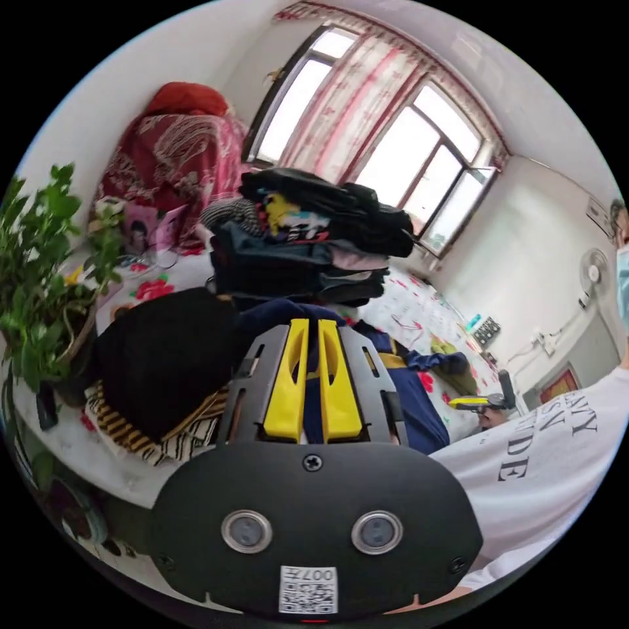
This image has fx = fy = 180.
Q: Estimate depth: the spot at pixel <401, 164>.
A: 159 centimeters.
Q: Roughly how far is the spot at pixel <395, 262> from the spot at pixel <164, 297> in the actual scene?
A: 237 centimeters.
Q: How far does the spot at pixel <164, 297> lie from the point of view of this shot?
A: 31 centimeters.
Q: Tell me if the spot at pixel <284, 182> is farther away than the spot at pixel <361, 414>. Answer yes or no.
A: Yes.
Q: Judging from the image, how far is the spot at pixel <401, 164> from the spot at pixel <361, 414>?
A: 261 centimeters.
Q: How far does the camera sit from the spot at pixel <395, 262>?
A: 216 centimeters.
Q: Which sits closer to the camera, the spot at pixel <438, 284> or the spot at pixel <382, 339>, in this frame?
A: The spot at pixel <382, 339>.
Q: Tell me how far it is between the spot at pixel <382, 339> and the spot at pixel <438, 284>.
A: 216 centimeters.
